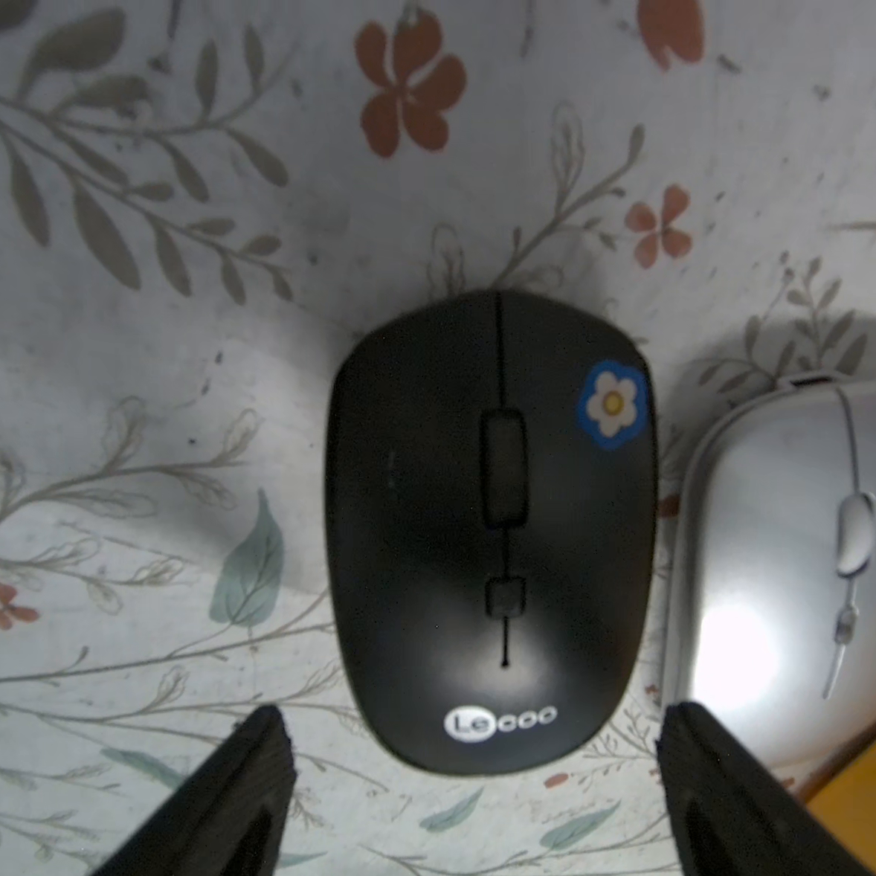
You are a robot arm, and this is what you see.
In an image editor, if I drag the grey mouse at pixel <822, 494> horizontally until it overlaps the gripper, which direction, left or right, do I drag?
left
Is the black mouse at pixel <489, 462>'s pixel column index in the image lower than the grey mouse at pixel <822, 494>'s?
yes
